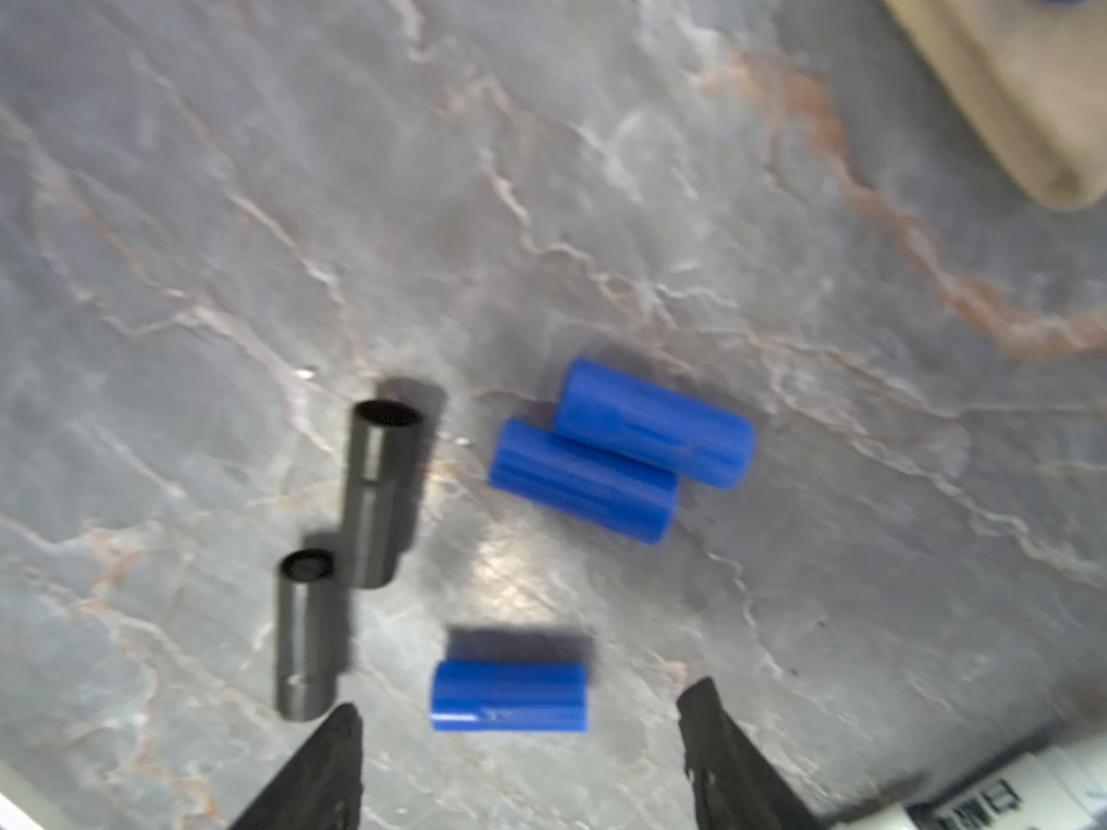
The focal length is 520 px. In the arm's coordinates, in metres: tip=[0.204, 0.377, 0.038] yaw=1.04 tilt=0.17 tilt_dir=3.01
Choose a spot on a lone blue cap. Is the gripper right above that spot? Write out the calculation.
Lone blue cap: at (509, 696)
Spot straight below the gripper: (529, 636)
Offset right in the picture ≈ -0.004 m
Offset up in the picture ≈ -0.008 m
Picture right, in the arm's axes = (cos(yaw), sin(yaw)) = (cos(1.04), sin(1.04)) = (0.506, 0.862)
Picture up, in the arm's axes = (-sin(yaw), cos(yaw)) = (-0.862, 0.506)
Move = offset right × picture right + offset up × picture up = -0.004 × (0.506, 0.862) + (-0.008) × (-0.862, 0.506) = (0.005, -0.007) m
New position = tip + move = (0.204, 0.377) + (0.005, -0.007) = (0.209, 0.370) m
Length of the move = √(0.005² + (-0.007)²) = 0.009 m
Lined up (within 0.02 m)? 0.009 < 0.02, so yes
